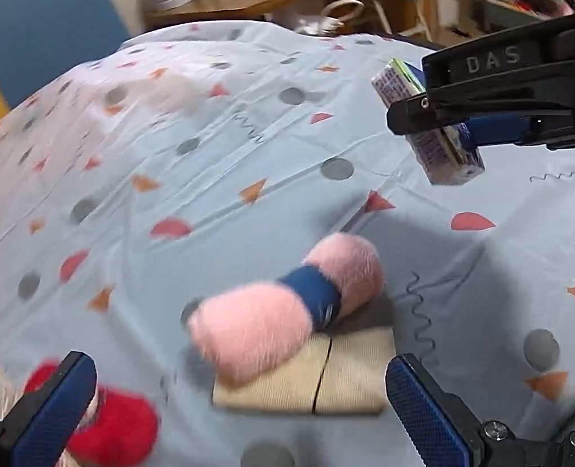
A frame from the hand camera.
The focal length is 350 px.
Check: the folded beige cloth located at (x=329, y=378) nearer than 30 centimetres to camera? True or false?
True

How far is the red plush located at (x=116, y=429) from where the picture was taken (centimeters)?
Roughly 17.2 centimetres

Work out how much farther the spot at (x=146, y=150) lies from the camera than the tissue pack located at (x=447, y=152) does. Use centimeters.
Roughly 20.7 centimetres

I need the depth offset of the spot at (x=74, y=11) relative to the spot at (x=21, y=241), please. Use centimeters.
Roughly 30.1 centimetres

